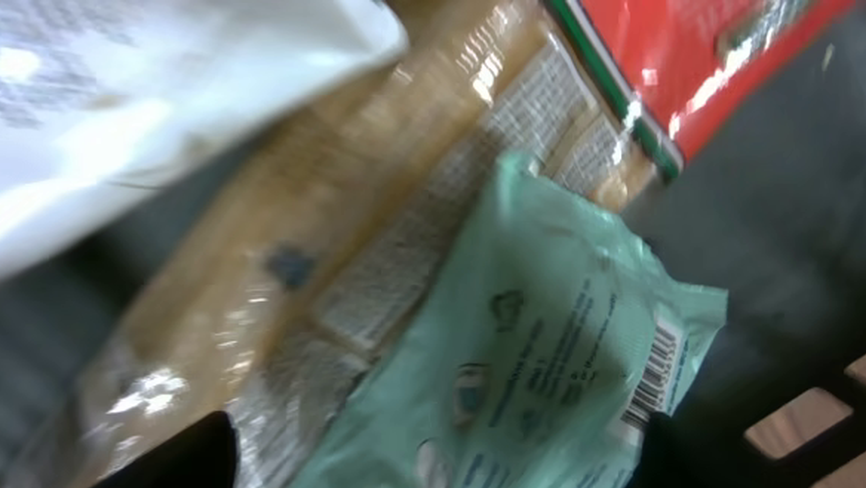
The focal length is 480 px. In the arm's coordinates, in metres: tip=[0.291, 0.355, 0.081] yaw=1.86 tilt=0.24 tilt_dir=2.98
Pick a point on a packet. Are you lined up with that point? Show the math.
Packet: pixel (482, 438)
Going straight down, the gripper lands at: (424, 426)
Offset right in the picture ≈ 0.011 m
Offset up in the picture ≈ -0.001 m
Picture right, in the arm's axes = (cos(yaw), sin(yaw)) = (cos(1.86), sin(1.86)) = (-0.285, 0.958)
Picture up, in the arm's axes = (-sin(yaw), cos(yaw)) = (-0.958, -0.285)
Move = offset right * picture right + offset up * picture up = 0.011 * (-0.285, 0.958) + (-0.001) * (-0.958, -0.285) = (-0.002, 0.011) m
Goal = tip + move = (0.291, 0.355) + (-0.002, 0.011) = (0.289, 0.366) m
Distance to move = sqrt((-0.002)^2 + 0.011^2) = 0.011 m
Lined up (within 0.02 m)? 0.011 < 0.02, so yes
